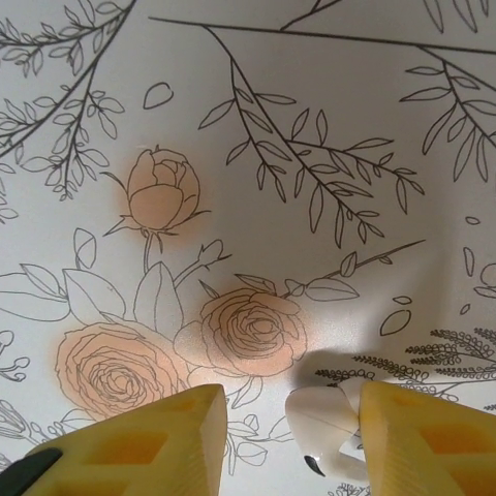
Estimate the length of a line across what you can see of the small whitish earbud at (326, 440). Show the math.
True span ≈ 2.1 cm
Opposite edges: (325, 386), (327, 475)
Span in pixels = √((327 − 325)² + (475 − 386)²) = 89 px
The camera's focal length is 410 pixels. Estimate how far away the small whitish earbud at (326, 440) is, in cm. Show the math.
Distance = focal length × true span / span in pixels = 410 × 2.1 / 89 = 9.7 cm
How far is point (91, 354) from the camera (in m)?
0.11
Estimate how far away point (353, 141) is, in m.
0.08
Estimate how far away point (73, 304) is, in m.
0.10
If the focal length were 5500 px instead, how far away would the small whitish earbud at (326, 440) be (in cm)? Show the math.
Distance = focal length × true span / span in pixels = 5500 × 2.1 / 89 = 129.8 cm
